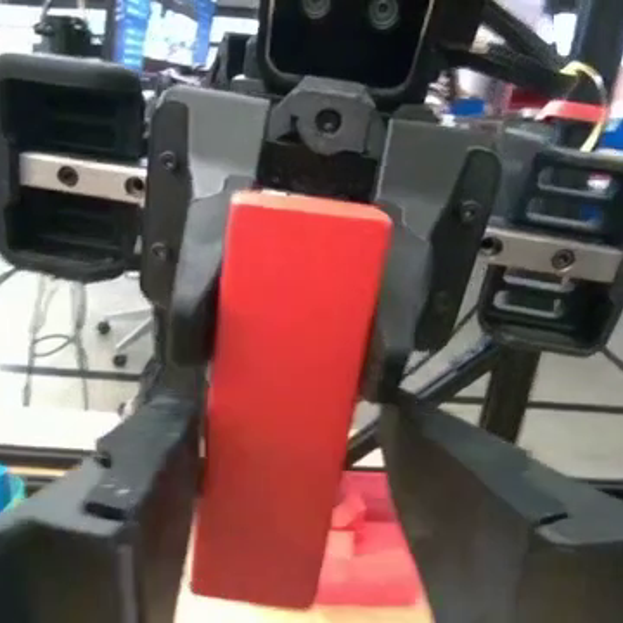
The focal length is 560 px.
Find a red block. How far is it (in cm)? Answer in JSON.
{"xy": [305, 251], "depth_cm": 9.5}
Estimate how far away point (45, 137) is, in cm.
16.0
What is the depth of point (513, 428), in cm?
61.7
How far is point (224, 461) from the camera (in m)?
0.106
